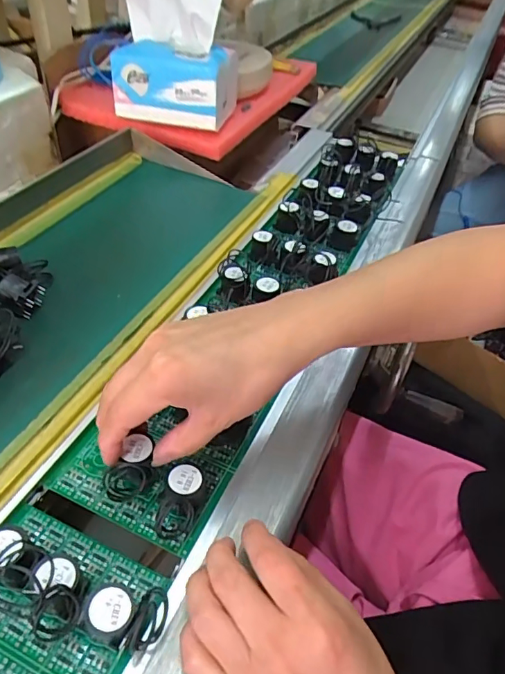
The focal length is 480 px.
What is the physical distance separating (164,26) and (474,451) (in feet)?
2.017

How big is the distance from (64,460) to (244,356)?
157 millimetres

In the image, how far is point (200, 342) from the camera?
0.256m

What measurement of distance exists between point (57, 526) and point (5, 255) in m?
0.244

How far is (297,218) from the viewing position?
0.525 meters

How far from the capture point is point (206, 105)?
58.5 cm

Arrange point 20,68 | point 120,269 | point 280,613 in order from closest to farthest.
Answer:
point 280,613
point 120,269
point 20,68

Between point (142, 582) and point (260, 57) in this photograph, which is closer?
point (142, 582)

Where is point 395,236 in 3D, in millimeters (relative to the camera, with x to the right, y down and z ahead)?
(159, -109, 550)

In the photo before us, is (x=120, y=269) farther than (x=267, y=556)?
Yes

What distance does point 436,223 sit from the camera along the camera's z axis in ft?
3.143

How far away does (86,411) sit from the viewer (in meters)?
0.335

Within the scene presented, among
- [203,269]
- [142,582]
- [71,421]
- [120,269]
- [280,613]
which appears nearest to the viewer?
[280,613]

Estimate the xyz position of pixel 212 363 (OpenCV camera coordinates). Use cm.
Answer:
(-2.1, 1.4, 24.9)

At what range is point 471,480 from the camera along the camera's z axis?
20.29 inches

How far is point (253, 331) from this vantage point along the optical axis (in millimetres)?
265

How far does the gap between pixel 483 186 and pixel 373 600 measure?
2.676 ft

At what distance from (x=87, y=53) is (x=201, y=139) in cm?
24.7

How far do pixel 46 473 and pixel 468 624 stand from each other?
30.9 cm

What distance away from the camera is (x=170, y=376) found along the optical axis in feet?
0.807

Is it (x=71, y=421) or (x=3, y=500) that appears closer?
(x=3, y=500)

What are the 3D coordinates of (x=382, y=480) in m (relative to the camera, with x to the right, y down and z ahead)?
(0.135, 0.149, 0.495)

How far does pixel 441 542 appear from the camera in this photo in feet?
1.476
